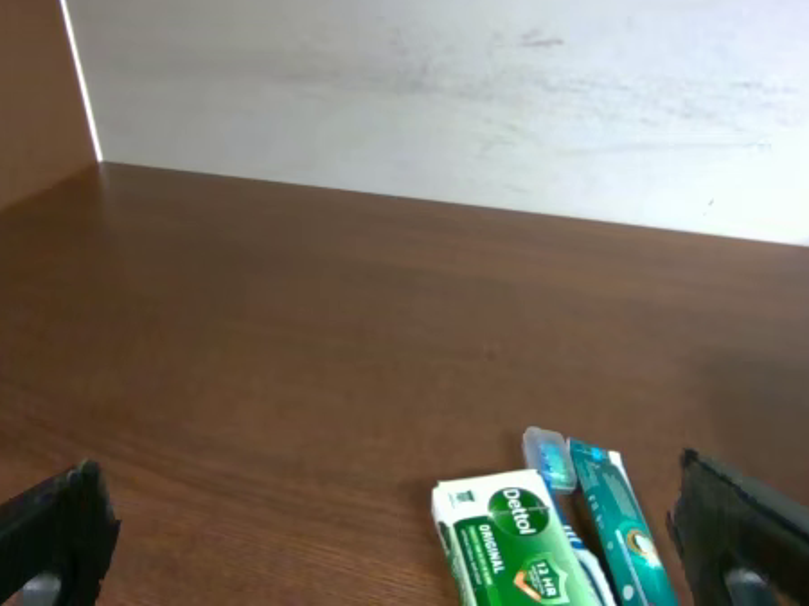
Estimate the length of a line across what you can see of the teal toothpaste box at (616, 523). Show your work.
Real span: about 2.3 cm
Opposite edges: (596, 531), (640, 515)
Span in pixels = sqrt((640 - 596)^2 + (531 - 515)^2) = 47 px
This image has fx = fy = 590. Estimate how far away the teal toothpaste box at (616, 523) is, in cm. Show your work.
Distance = focal length * real span / span in pixels = 590 * 2.3 / 47 = 28.9 cm
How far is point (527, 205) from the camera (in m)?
0.633
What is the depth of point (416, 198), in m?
0.659
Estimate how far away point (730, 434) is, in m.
0.345
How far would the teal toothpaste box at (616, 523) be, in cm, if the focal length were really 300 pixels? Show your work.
Distance = focal length * real span / span in pixels = 300 * 2.3 / 47 = 14.7 cm
